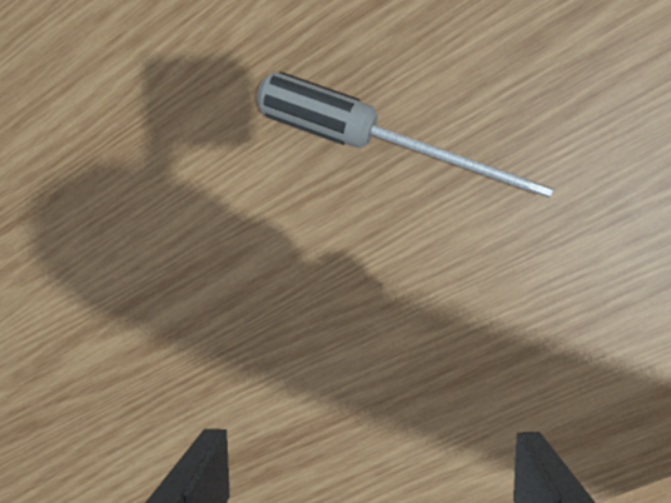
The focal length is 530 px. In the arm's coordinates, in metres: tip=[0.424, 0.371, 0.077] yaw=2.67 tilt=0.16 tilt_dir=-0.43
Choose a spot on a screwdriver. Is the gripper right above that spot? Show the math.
Screwdriver: at (356, 123)
Where the gripper would land: (414, 320)
Gap right in the image ≈ -0.024 m
Gap up in the image ≈ 0.092 m
Image right, in the arm's axes = (cos(yaw), sin(yaw)) = (cos(2.67), sin(2.67)) = (-0.891, 0.454)
Image up, in the arm's axes = (-sin(yaw), cos(yaw)) = (-0.454, -0.891)
Move = gap right · image right + gap up · image up = -0.024 · (-0.891, 0.454) + 0.092 · (-0.454, -0.891) = (-0.020, -0.093) m
Target = tip + move = (0.424, 0.371) + (-0.020, -0.093) = (0.404, 0.278) m
Length of the move = √((-0.020)² + (-0.093)²) = 0.095 m
Lined up (within 0.02 m)? 0.095 ≥ 0.02, so no
